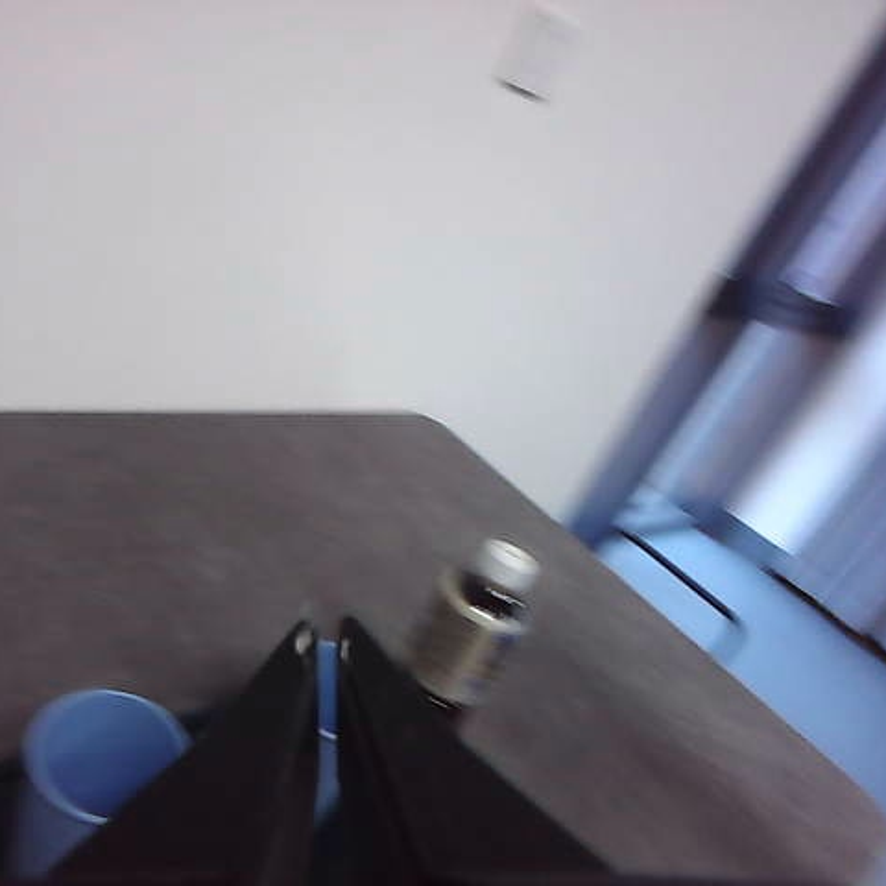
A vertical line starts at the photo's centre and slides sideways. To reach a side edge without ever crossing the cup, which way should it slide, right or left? Right.
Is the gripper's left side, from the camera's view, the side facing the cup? Yes.
